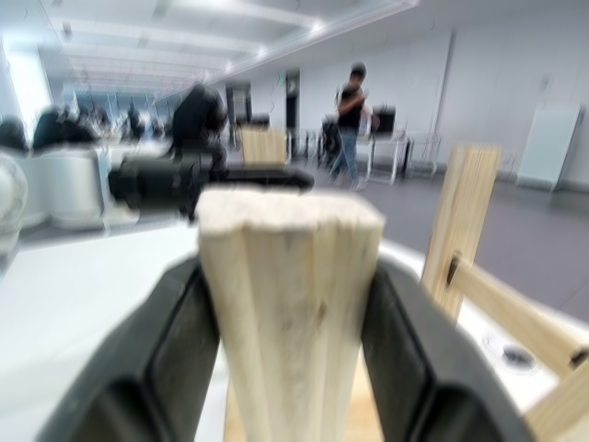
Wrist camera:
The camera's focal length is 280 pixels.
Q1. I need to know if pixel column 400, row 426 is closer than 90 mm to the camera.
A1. Yes.

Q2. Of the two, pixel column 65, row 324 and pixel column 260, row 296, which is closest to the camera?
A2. pixel column 260, row 296

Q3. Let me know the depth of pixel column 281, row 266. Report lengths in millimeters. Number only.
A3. 69

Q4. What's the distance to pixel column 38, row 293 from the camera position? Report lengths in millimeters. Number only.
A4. 430

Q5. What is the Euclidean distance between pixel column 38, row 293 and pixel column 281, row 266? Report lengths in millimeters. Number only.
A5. 538

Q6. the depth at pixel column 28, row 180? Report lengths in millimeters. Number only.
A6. 218

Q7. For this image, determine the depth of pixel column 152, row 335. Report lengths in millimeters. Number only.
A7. 58

